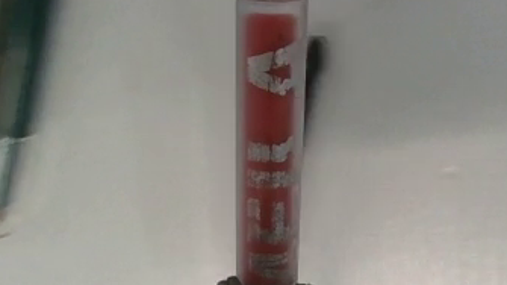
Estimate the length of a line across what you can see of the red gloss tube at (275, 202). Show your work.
Actual size: about 1.2 cm
Opposite edges: (238, 202), (298, 202)
Size in the image = 298 - 238 = 60 px
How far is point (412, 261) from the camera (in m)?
0.183
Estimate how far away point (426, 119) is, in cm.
16.6
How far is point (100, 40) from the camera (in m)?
0.179
